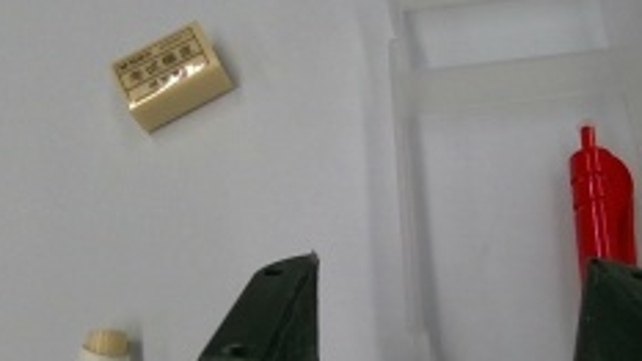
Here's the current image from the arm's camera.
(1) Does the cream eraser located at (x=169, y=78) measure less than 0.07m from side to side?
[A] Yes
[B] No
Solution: [A] Yes
